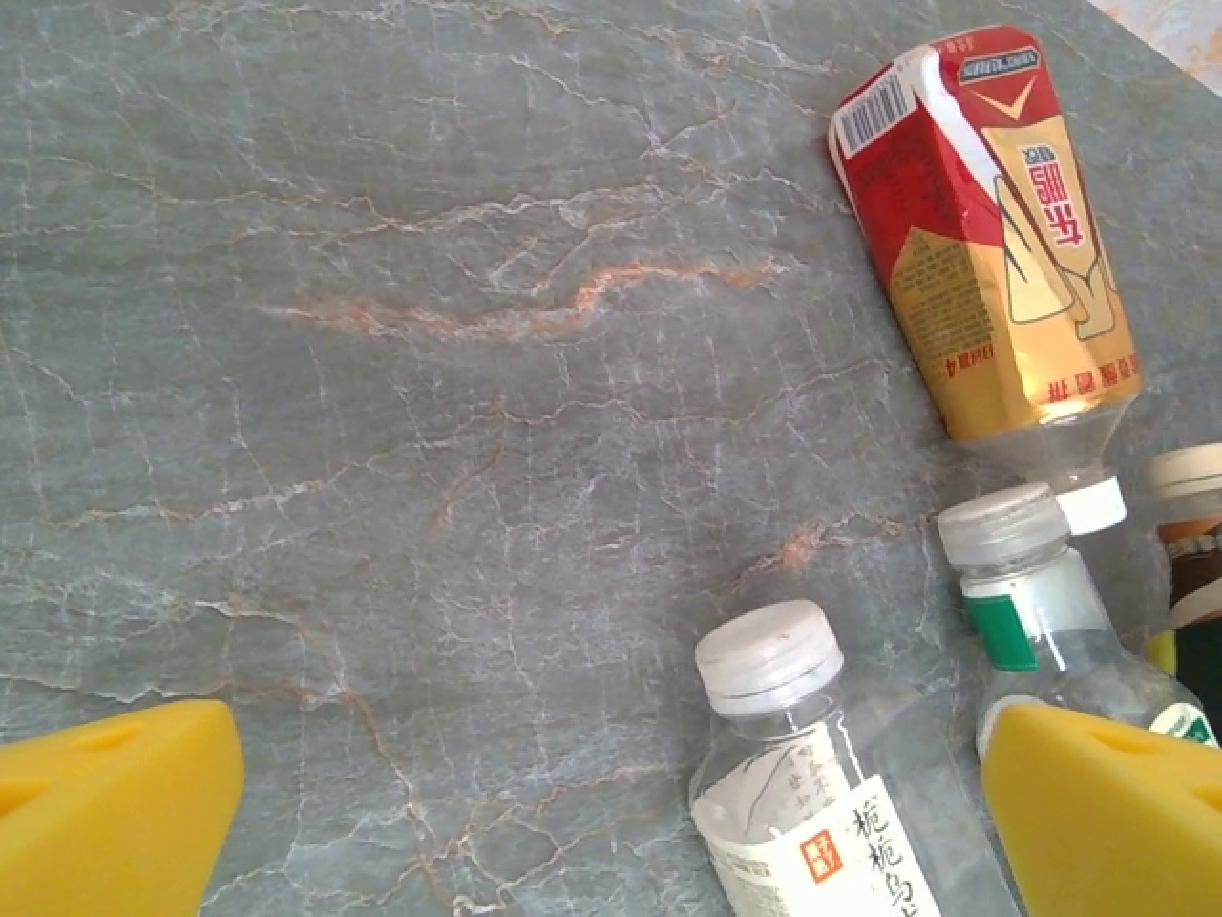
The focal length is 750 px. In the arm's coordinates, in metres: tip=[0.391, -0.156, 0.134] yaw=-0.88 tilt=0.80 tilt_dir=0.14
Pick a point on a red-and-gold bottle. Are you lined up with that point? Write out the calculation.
Red-and-gold bottle: at (993, 230)
Going straight down, the gripper lands at: (404, 678)
Offset right in the image ~ 0.177 m
Offset up in the image ~ 0.140 m
Image right, in the arm's axes = (cos(yaw), sin(yaw)) = (cos(-0.88), sin(-0.88)) = (0.637, -0.771)
Image up, in the arm's axes = (-sin(yaw), cos(yaw)) = (0.771, 0.637)
Move = offset right * image right + offset up * image up = 0.177 * (0.637, -0.771) + 0.140 * (0.771, 0.637) = (0.221, -0.047) m
Goal = tip + move = (0.391, -0.156) + (0.221, -0.047) = (0.612, -0.203) m
Distance to move = sqrt(0.221**2 + (-0.047)**2) = 0.226 m
Lined up (within 0.02 m)? 0.226 >= 0.02, so no
